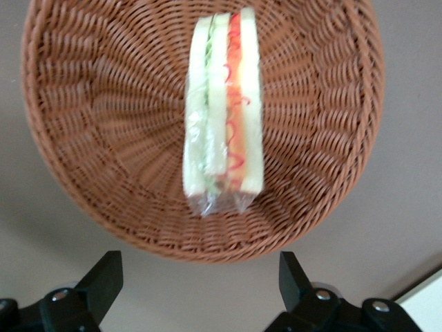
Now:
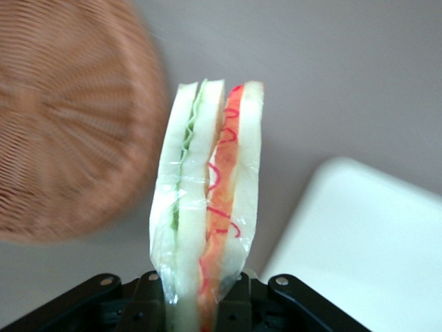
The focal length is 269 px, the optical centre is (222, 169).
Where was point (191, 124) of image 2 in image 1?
moved
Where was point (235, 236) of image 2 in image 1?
moved
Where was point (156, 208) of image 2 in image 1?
moved
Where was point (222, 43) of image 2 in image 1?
[424, 115]
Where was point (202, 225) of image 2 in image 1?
moved
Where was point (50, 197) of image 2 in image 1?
[180, 208]
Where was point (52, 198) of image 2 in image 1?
[182, 210]
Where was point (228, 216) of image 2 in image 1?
moved
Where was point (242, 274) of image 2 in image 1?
on the gripper
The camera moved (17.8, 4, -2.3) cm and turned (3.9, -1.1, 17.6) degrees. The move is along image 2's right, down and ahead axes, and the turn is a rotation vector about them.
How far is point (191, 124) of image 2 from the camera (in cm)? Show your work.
Same point in image 1: it moved, so can't triangulate
Estimated depth ≈ 12.4 cm
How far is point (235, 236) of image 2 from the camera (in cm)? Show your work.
Same point in image 1: it moved, so can't triangulate
Estimated depth ≈ 10.6 cm
